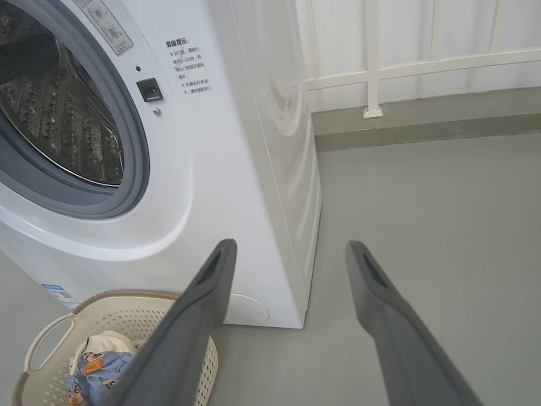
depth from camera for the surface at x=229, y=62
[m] 0.255
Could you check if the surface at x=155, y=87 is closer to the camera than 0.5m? Yes
